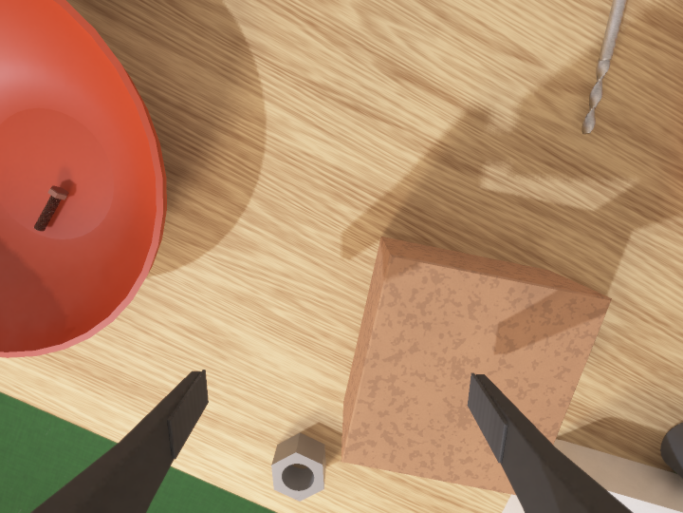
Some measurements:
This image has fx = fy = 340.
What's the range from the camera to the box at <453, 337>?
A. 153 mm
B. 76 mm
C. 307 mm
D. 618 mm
A
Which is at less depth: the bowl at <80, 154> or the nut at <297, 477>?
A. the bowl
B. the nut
A
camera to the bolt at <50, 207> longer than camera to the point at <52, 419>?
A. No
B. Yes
A
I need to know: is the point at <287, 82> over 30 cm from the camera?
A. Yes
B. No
B
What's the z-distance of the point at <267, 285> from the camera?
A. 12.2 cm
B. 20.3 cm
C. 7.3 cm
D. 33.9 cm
B
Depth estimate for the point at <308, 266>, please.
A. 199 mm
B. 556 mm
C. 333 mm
A
